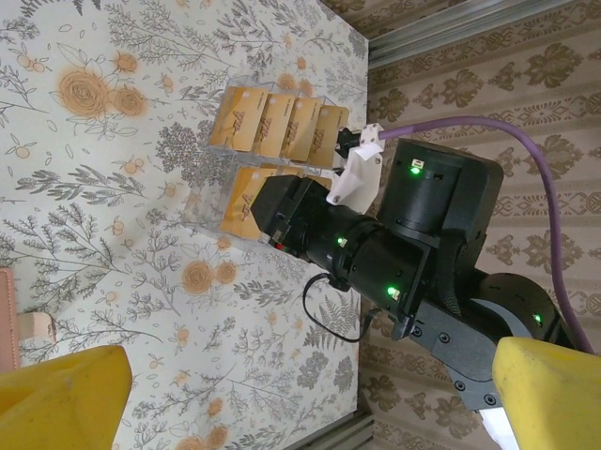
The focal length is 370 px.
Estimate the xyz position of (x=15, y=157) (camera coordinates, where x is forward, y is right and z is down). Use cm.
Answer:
(30.1, -24.0, -5.6)

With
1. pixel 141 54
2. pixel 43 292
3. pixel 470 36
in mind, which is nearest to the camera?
pixel 43 292

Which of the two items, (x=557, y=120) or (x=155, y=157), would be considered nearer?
(x=155, y=157)

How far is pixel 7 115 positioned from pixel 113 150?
0.276 ft

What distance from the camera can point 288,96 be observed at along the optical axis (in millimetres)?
450

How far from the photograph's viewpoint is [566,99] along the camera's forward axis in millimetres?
529

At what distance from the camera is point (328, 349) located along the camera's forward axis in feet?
1.988

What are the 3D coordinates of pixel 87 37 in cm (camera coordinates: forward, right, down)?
(34.2, -20.4, -17.8)

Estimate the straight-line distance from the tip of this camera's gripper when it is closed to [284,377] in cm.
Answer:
47.4

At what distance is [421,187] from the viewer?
233 mm

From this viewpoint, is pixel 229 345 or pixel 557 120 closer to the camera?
pixel 229 345

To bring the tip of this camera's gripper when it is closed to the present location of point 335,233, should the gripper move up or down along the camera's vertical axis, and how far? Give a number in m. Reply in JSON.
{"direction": "up", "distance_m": 0.028}

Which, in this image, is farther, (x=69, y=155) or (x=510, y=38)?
(x=510, y=38)

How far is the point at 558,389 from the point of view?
2.79 inches

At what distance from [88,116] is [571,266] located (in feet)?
2.039

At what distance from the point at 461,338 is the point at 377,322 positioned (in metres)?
0.518

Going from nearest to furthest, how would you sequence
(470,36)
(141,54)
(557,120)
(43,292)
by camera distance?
(43,292) < (141,54) < (557,120) < (470,36)

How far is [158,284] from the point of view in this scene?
0.392m

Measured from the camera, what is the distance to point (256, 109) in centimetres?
44.0

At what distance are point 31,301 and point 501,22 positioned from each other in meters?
0.743

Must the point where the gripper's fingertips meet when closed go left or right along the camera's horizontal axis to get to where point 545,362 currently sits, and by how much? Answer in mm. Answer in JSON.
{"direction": "right", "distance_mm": 48}

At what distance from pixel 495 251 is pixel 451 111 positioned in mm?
258

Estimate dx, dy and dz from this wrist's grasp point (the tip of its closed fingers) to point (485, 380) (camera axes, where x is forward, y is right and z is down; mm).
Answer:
(112, 101, 54)

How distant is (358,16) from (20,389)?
73.9cm

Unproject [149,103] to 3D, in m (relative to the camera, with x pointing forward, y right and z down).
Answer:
(0.386, -0.164, -0.130)

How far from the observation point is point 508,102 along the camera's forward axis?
0.583m

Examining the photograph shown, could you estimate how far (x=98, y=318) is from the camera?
0.347 meters
